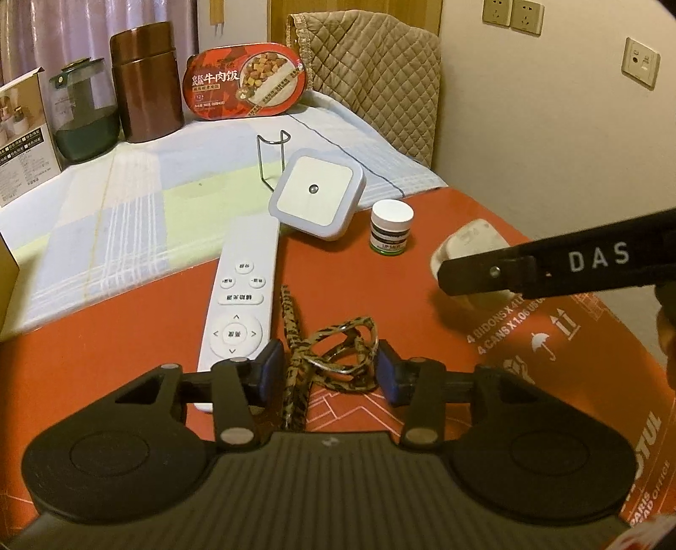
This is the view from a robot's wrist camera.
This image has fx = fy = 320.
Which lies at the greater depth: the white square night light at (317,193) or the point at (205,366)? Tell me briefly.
It would be the white square night light at (317,193).
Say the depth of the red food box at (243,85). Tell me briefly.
It's about 0.436 m away.
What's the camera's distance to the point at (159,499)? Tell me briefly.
I'd estimate 0.038 m.
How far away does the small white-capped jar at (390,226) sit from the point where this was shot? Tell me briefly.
I'd estimate 0.219 m.
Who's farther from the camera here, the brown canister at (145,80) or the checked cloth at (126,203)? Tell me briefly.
I'd go with the brown canister.
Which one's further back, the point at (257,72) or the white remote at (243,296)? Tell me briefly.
My answer is the point at (257,72).
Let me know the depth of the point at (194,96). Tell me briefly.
0.433 m.
